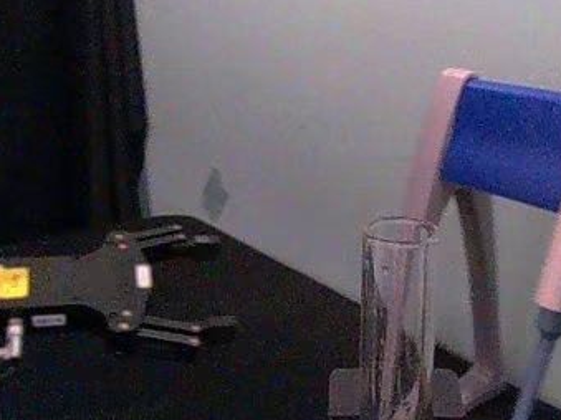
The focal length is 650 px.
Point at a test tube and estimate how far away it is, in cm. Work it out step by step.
Position in the image: (394, 293)
Edges: (361, 368), (432, 368)
Span in pixels = 432 - 361 = 71 px
Real span ≈ 1.5 cm
Depth = focal length · real span / span in pixels = 650 · 1.5 / 71 = 13.7 cm
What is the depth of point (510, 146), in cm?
39.7
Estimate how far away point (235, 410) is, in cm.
51.0
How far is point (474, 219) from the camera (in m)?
0.48
